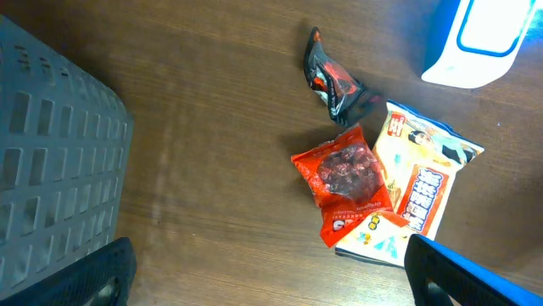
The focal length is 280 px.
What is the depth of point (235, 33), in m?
0.392
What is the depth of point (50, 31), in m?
0.383
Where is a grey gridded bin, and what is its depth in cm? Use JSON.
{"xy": [66, 122], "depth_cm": 22.3}
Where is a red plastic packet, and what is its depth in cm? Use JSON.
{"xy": [338, 167], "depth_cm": 35.5}
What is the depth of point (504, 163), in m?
0.402
